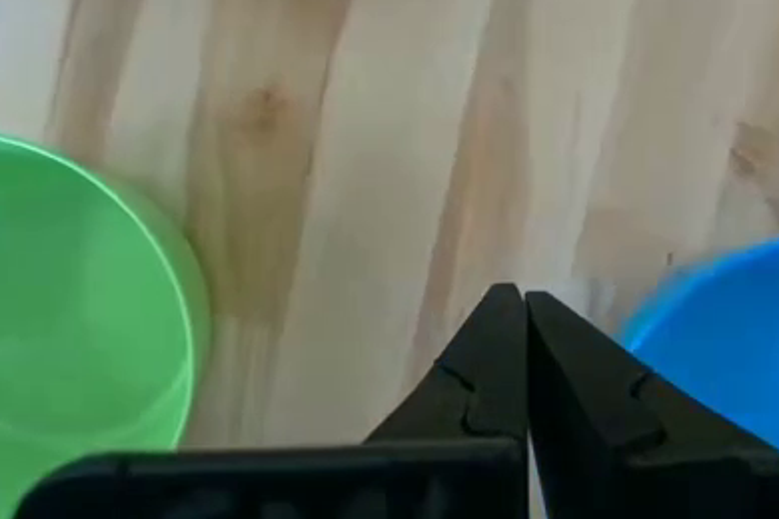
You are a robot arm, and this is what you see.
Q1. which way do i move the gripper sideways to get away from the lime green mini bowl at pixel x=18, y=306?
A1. right

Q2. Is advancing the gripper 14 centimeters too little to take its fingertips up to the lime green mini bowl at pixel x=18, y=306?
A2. no

